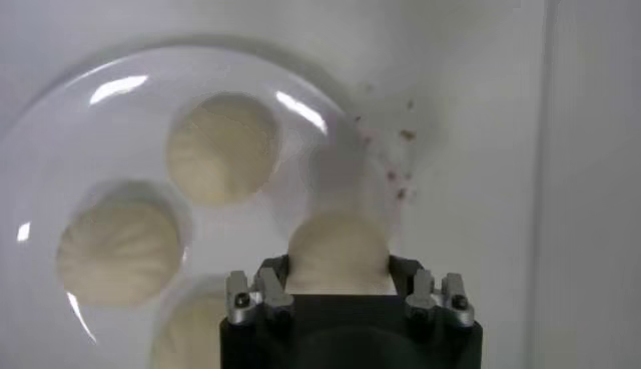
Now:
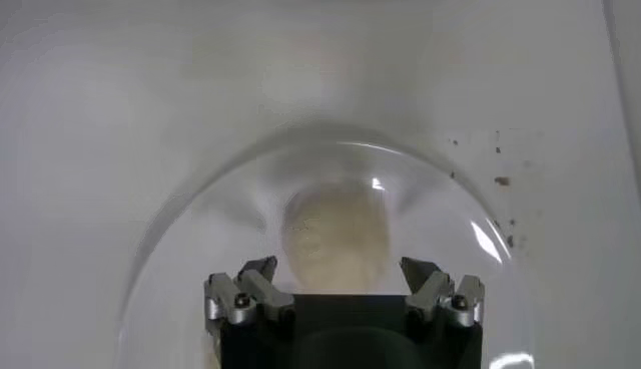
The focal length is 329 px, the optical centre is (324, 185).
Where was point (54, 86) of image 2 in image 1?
out of view
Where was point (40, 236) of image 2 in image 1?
out of view
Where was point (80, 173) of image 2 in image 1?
out of view
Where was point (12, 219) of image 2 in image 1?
out of view
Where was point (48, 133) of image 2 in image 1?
out of view
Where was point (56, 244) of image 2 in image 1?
out of view
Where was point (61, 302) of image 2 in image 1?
out of view
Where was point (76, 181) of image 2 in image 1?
out of view
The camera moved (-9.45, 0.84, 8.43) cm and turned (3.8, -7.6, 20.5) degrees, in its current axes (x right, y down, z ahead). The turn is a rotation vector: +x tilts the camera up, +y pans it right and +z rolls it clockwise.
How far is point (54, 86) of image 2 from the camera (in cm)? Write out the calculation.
Match in image 1: out of view, so can't triangulate
Depth ≈ 25.5 cm
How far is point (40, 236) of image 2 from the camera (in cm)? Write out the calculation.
Match in image 1: out of view, so can't triangulate
Depth ≈ 24.0 cm
